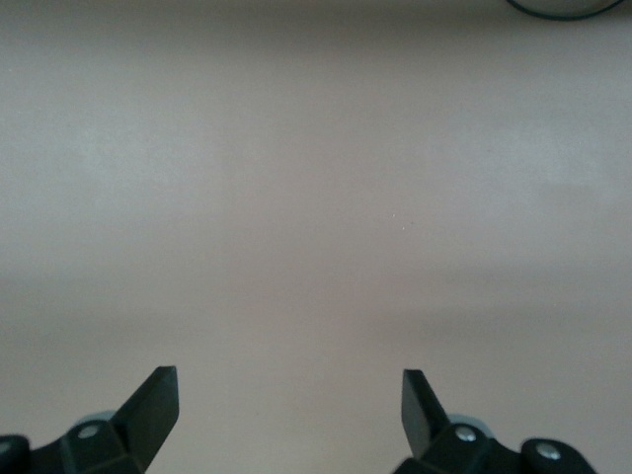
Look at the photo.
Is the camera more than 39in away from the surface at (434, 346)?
nope
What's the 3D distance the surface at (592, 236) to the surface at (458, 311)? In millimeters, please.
227mm
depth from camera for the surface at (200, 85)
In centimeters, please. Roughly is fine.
The surface at (200, 85) sits about 53cm away.
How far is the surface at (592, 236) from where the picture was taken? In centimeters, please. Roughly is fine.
Its depth is about 56cm.
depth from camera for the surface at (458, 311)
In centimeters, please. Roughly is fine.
57cm from the camera.
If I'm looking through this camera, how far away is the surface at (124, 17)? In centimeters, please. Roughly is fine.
52cm or so.
